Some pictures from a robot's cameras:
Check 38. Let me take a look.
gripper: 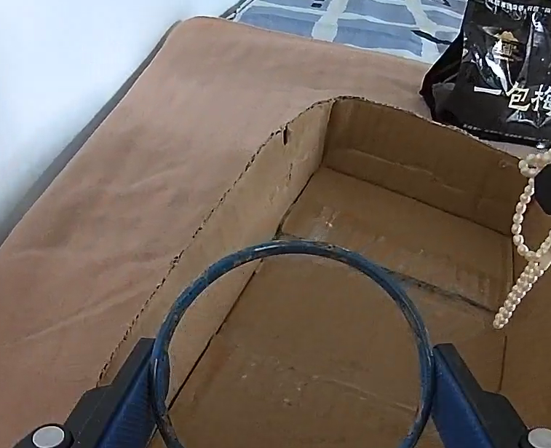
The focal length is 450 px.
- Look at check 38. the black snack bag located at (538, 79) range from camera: 36.1 centimetres
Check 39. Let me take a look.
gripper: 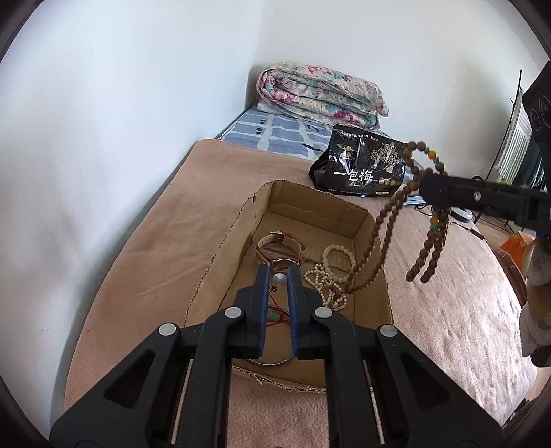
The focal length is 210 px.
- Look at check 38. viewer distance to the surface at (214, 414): 19.4 centimetres
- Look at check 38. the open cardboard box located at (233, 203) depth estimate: 22.1 centimetres
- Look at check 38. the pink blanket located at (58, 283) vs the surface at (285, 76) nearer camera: the pink blanket located at (58, 283)
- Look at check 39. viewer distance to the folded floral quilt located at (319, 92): 95.8 centimetres
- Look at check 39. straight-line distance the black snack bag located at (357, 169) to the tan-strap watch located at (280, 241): 26.1 centimetres
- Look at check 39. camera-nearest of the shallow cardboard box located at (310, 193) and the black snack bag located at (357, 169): the shallow cardboard box
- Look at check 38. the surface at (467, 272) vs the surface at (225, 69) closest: the surface at (467, 272)
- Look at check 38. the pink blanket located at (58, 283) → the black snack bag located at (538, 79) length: 43.4 centimetres
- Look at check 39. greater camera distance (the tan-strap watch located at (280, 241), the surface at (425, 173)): the tan-strap watch located at (280, 241)
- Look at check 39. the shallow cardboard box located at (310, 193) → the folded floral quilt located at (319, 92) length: 90.2 centimetres
